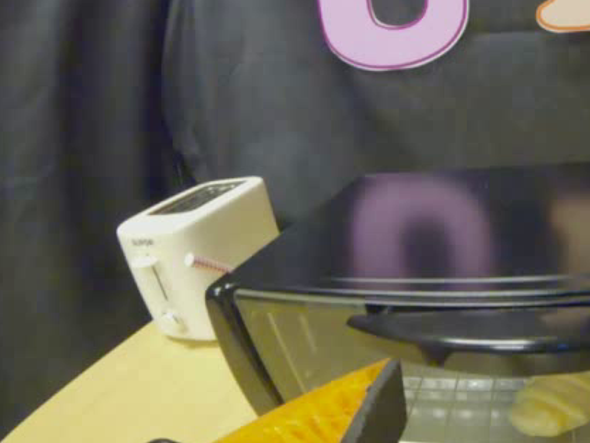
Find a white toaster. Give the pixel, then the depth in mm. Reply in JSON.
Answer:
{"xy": [191, 249], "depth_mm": 514}

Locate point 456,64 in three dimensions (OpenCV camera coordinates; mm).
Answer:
(222, -266, 613)

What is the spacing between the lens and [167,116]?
38.18 inches

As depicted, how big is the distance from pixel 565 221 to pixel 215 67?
2.642 ft

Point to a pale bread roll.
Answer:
(559, 402)

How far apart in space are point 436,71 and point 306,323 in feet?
1.86

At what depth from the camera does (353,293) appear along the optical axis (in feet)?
0.60

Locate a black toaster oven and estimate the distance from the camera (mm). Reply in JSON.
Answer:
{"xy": [568, 237], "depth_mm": 186}

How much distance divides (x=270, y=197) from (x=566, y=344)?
2.616 ft

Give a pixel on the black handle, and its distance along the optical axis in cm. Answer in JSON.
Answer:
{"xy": [534, 327], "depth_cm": 13.7}

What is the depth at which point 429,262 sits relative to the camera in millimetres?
196

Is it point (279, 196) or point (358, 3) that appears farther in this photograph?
point (279, 196)

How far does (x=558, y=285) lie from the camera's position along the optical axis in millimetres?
150

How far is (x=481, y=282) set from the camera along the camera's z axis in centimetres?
16.7

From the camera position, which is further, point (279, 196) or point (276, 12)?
point (279, 196)

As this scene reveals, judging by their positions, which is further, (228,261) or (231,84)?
(231,84)

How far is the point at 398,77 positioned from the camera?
672 millimetres

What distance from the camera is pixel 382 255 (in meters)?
0.22

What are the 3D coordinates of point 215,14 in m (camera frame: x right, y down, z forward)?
(-0.198, -0.436, 0.830)

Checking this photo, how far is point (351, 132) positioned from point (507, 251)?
0.59 meters

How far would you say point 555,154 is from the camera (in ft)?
1.91
